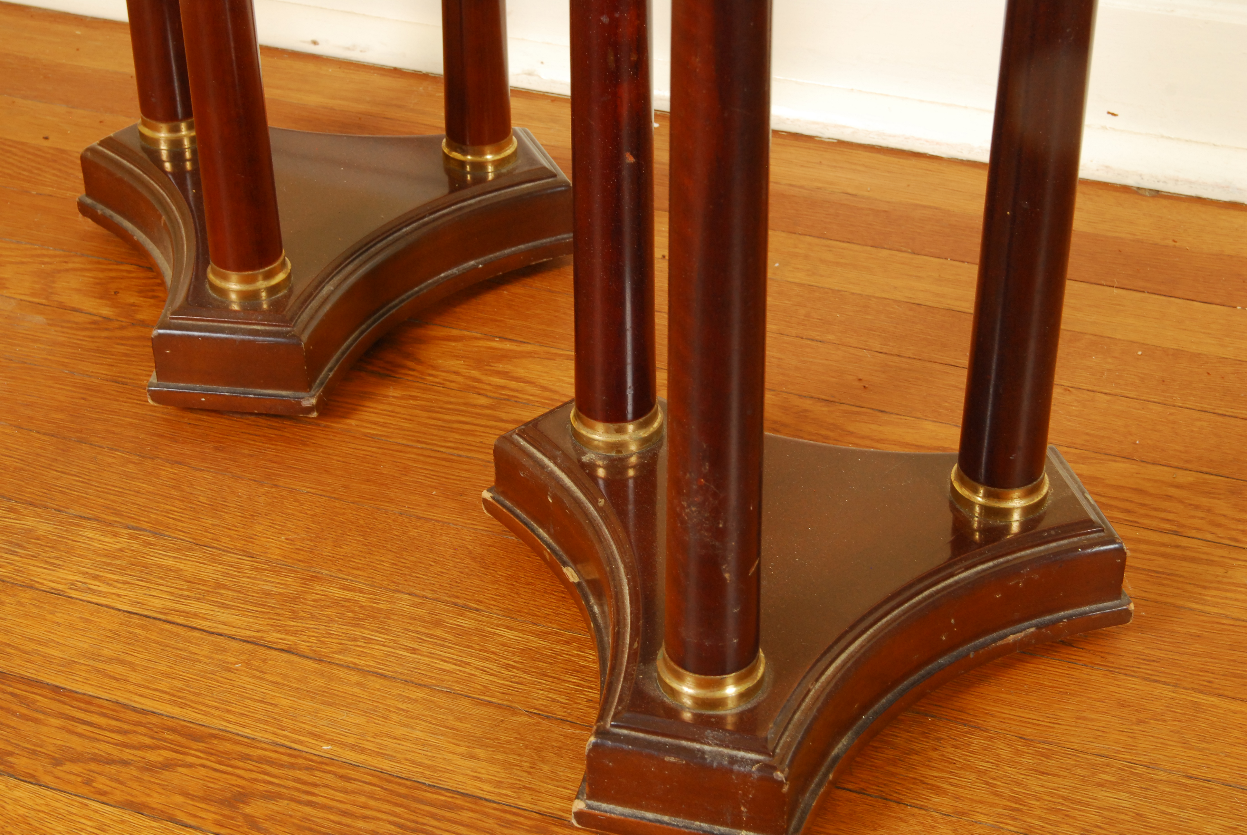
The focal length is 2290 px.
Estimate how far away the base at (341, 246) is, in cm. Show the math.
Edges: (77, 206), (570, 209)
Physical span: about 28.6 cm
Span in pixels = sqrt((570 - 77)^2 + (209 - 206)^2) = 493 px
Distance from the camera = focal length * physical span / span in pixels = 2290 * 28.6 / 493 = 132.8 cm
